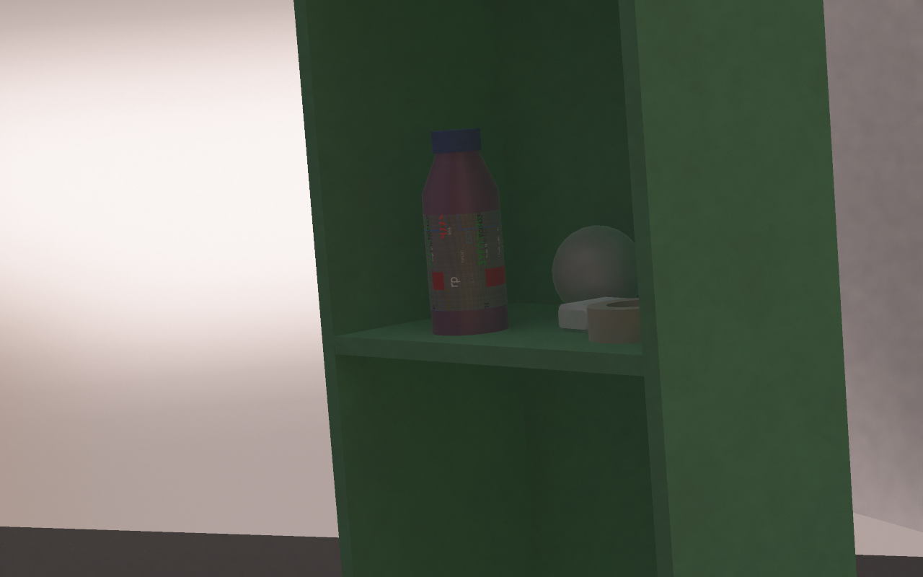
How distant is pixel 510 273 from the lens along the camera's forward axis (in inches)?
54.51

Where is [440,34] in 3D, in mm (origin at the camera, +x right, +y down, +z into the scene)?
(-13, -165, 1336)

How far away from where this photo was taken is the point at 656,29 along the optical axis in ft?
3.534

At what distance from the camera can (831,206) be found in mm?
1184

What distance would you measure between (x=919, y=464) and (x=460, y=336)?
5.150 metres

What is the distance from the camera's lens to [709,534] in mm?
1116

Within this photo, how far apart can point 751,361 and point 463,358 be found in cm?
17.0

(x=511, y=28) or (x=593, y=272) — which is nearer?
(x=593, y=272)

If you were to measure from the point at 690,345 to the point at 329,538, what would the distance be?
5.719m

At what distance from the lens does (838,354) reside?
119.2cm

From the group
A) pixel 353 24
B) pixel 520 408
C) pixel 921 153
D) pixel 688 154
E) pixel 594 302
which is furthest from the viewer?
pixel 921 153

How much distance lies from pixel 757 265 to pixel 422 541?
325 millimetres

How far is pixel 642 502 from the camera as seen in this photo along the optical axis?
52.22 inches

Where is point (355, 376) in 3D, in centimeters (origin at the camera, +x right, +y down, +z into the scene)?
(-6.6, 5.5, 129.3)

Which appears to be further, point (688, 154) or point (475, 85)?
point (475, 85)

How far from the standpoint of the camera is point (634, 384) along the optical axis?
1318mm

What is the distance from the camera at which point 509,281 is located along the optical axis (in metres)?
1.384
